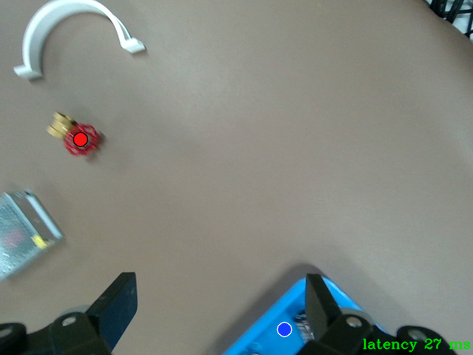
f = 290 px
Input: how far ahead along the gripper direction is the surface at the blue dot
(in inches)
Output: ~10.7 in.
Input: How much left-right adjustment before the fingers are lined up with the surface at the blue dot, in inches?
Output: 3.3 in right.
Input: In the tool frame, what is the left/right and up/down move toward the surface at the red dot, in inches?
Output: 8.8 in left and 3.9 in up.
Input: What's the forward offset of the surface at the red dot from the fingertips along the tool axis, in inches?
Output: ~10.4 in.
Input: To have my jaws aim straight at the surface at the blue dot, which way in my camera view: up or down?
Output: Down.
